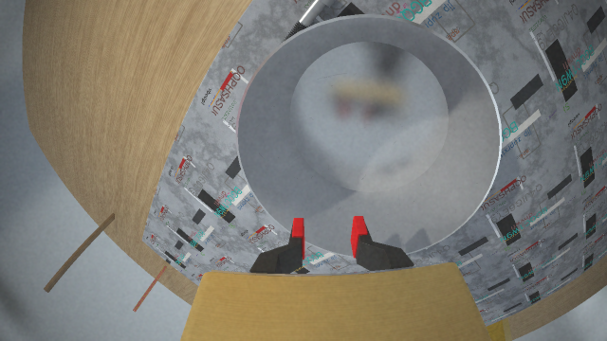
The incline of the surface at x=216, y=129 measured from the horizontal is 0 deg.
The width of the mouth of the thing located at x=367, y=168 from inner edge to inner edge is 19.1 centimetres.
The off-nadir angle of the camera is 35 deg.
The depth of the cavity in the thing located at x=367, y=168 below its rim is 8.2 centimetres.
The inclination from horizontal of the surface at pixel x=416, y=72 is 0 deg.
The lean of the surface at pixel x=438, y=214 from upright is 5 deg.
